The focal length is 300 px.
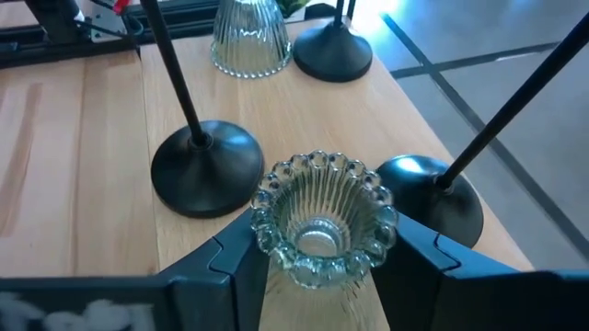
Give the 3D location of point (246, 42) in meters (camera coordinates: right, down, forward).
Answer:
(-0.036, -0.093, 0.228)

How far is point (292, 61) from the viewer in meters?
0.254

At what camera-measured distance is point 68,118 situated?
0.391 meters

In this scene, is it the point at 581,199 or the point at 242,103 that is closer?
the point at 242,103

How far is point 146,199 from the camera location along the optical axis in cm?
33.4

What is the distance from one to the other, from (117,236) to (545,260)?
4.912ft

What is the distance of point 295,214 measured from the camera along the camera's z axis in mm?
91

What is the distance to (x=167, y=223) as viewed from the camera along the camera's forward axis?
17.1 cm

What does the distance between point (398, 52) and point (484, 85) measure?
0.533 m

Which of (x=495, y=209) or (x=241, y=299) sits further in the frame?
(x=495, y=209)

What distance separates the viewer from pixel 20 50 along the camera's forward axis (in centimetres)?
43.0

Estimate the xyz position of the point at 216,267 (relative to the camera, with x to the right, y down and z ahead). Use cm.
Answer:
(-1.6, 2.1, 6.0)

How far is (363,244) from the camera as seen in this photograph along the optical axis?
0.078m

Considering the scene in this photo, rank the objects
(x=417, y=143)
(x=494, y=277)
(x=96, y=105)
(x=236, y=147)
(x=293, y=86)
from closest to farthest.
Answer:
(x=494, y=277)
(x=236, y=147)
(x=417, y=143)
(x=293, y=86)
(x=96, y=105)

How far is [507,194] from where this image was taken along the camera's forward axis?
133.3 centimetres

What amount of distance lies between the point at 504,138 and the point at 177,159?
177.8cm

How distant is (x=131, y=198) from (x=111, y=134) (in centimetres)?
10.2
